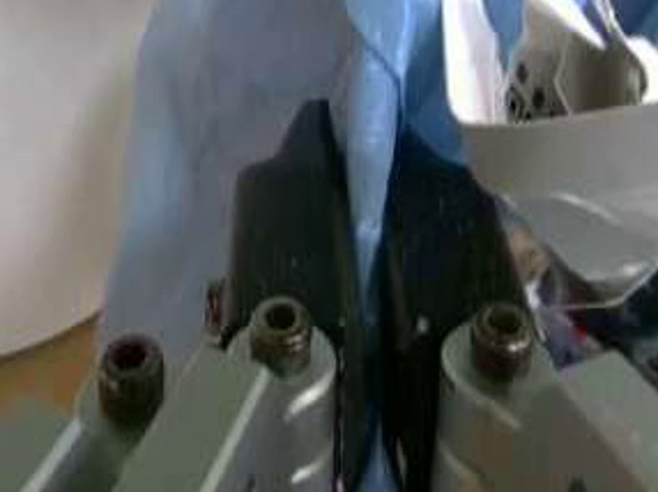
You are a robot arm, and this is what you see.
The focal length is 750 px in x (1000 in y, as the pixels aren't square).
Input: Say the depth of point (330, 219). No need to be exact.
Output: About 10 centimetres from the camera.
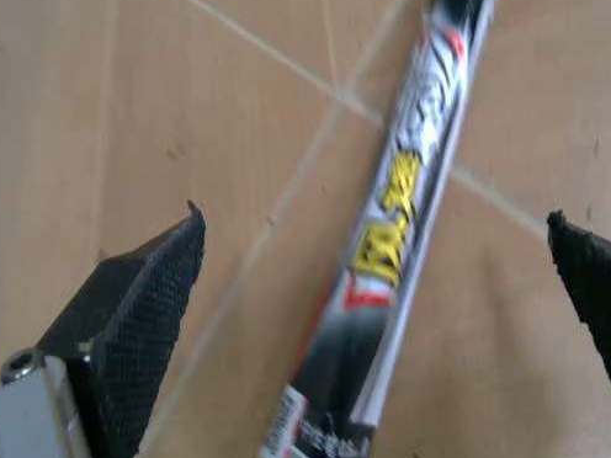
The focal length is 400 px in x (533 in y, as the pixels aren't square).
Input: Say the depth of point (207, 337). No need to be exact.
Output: About 20 centimetres from the camera.
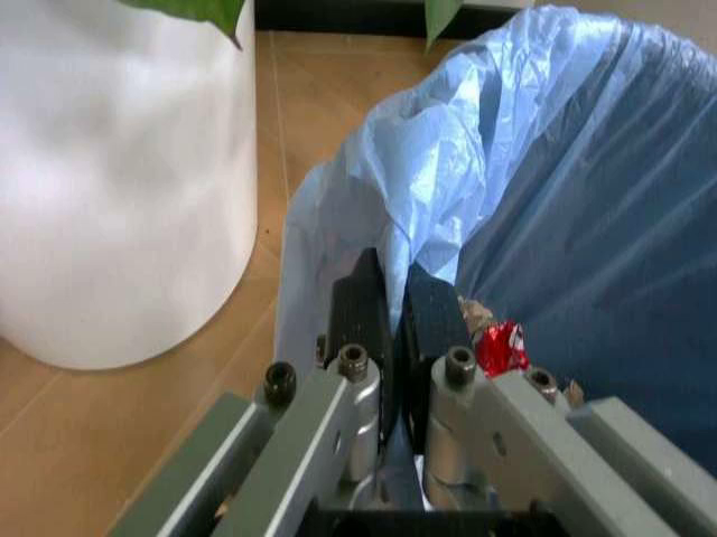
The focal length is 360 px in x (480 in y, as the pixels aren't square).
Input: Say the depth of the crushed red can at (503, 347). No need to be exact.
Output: About 25 centimetres from the camera.
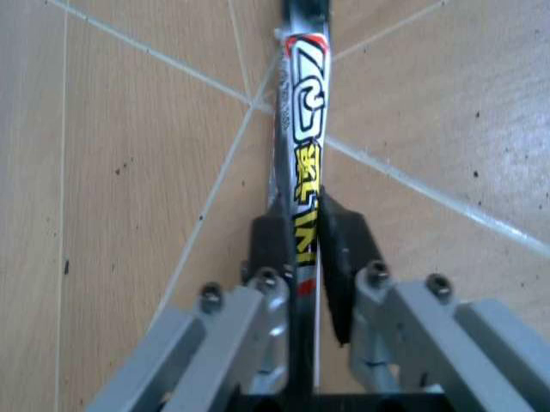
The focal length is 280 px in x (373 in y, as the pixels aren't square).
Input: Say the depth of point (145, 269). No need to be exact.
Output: About 17 centimetres from the camera.
